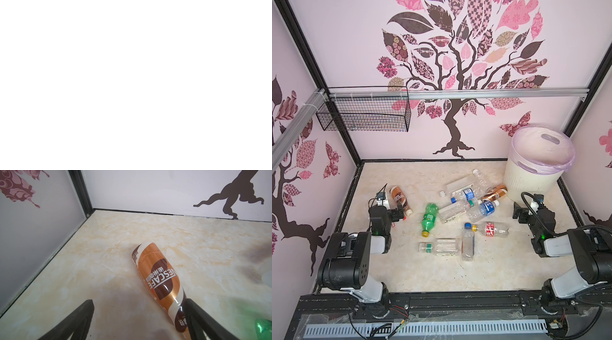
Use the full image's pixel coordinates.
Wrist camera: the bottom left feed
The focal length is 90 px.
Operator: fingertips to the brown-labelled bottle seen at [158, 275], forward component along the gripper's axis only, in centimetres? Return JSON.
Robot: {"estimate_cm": 5.2}
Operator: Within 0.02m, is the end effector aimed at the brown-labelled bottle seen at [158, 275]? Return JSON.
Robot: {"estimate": false}
